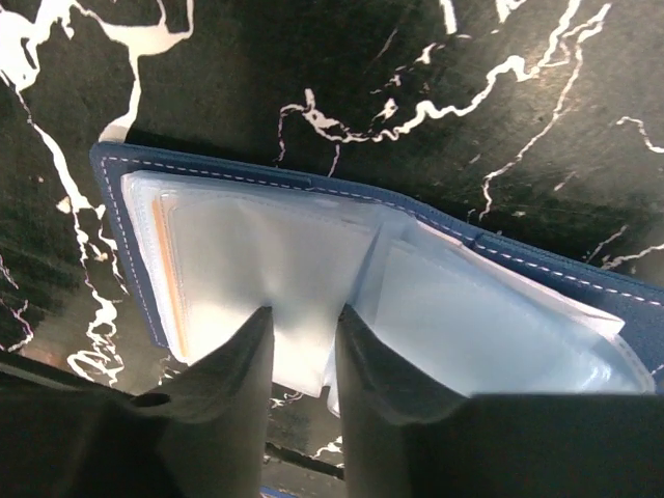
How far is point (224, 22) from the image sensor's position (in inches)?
3.58

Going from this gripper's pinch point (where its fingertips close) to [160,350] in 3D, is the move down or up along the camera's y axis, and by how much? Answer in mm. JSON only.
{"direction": "down", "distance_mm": 25}

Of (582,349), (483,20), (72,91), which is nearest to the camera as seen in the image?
(483,20)

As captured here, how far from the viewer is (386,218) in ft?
0.382

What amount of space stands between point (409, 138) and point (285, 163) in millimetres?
31

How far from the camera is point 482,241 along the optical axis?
119mm

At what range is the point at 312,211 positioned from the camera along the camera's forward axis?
0.117 m

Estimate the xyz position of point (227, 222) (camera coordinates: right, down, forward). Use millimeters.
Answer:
(-29, -7, 124)

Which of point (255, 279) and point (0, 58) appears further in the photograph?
point (255, 279)

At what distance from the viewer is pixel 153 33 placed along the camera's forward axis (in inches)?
3.73

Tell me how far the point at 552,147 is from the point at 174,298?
122mm

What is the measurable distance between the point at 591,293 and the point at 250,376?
0.095 meters

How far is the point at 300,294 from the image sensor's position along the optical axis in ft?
0.458

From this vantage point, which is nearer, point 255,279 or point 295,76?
point 295,76

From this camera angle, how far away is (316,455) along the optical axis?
0.258 m

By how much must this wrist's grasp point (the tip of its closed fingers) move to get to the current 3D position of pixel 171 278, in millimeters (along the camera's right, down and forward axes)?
(-43, -11, -3)

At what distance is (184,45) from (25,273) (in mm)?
128

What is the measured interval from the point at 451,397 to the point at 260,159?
7.2cm

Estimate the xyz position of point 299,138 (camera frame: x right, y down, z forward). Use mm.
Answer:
(-8, -27, 108)

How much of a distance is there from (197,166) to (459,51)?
68 millimetres

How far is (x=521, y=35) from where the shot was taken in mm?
85

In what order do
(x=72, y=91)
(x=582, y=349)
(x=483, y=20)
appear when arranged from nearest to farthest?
(x=483, y=20), (x=72, y=91), (x=582, y=349)

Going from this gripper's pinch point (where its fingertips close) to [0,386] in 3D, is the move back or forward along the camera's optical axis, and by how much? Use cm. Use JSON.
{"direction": "forward", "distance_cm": 10.6}

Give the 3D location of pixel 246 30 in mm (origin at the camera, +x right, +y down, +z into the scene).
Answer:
(-18, -45, 92)

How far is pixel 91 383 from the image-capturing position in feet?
0.792

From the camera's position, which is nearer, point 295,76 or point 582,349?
point 295,76

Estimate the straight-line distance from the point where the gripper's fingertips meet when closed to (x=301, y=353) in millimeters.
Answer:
21
